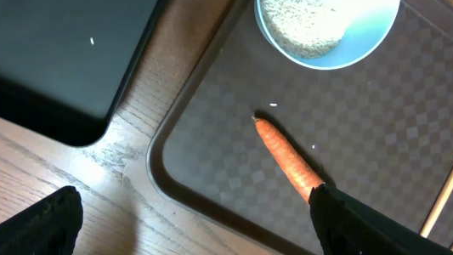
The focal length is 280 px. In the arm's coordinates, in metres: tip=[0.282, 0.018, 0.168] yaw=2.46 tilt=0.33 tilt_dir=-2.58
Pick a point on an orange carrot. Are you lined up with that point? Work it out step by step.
Orange carrot: pixel (288, 158)
Spot straight below the gripper: (174, 111)
Error right in the picture ≈ 0.108 m
Error up in the picture ≈ -0.045 m
Picture right, in the arm's axes = (cos(yaw), sin(yaw)) = (cos(2.46), sin(2.46)) = (-0.777, 0.630)
Picture up, in the arm's axes = (-sin(yaw), cos(yaw)) = (-0.630, -0.777)
Move = error right · picture right + error up · picture up = 0.108 · (-0.777, 0.630) + (-0.045) · (-0.630, -0.777) = (-0.056, 0.103) m
Goal = tip + move = (0.282, 0.018) + (-0.056, 0.103) = (0.226, 0.121) m
Distance to move = √((-0.056)² + 0.103²) = 0.117 m
Lined up (within 0.02 m)? 0.117 ≥ 0.02, so no
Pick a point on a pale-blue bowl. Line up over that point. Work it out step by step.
Pale-blue bowl: pixel (329, 5)
Spot straight below the gripper: (174, 111)
Error right in the picture ≈ 0.143 m
Error up in the picture ≈ 0.100 m
Picture right, in the arm's axes = (cos(yaw), sin(yaw)) = (cos(2.46), sin(2.46)) = (-0.777, 0.630)
Picture up, in the arm's axes = (-sin(yaw), cos(yaw)) = (-0.630, -0.777)
Move = error right · picture right + error up · picture up = 0.143 · (-0.777, 0.630) + 0.100 · (-0.630, -0.777) = (-0.174, 0.012) m
Goal = tip + move = (0.282, 0.018) + (-0.174, 0.012) = (0.108, 0.030) m
Distance to move = √((-0.174)² + 0.012²) = 0.174 m
Lined up before the move (within 0.02 m)? 0.174 ≥ 0.02, so no
